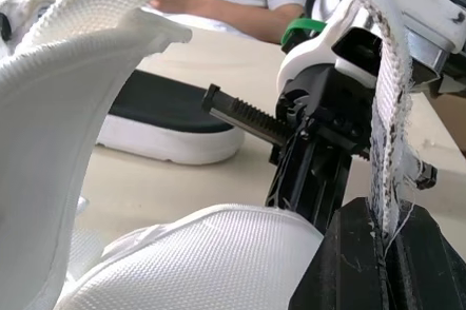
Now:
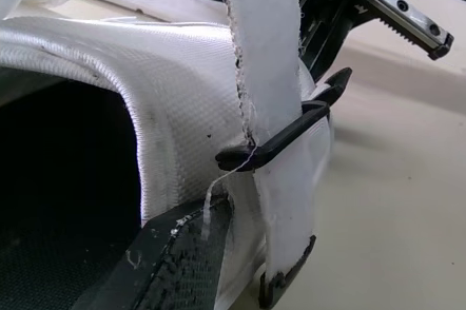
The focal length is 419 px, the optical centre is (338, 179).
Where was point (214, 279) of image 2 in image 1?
on the gripper
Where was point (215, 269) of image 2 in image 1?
on the gripper
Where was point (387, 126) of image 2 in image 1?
hidden
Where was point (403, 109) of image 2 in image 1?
hidden
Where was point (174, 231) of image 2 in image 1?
on the gripper
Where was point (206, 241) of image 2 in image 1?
on the gripper
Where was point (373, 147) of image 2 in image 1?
hidden
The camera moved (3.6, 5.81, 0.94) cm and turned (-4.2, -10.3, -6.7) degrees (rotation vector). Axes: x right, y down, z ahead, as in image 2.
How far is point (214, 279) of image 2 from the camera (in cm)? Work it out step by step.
Match in image 1: it moves with the camera, so can't triangulate
Depth by eye ≈ 8.6 cm
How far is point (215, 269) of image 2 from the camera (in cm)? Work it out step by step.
Match in image 1: it moves with the camera, so can't triangulate
Depth by eye ≈ 8.6 cm
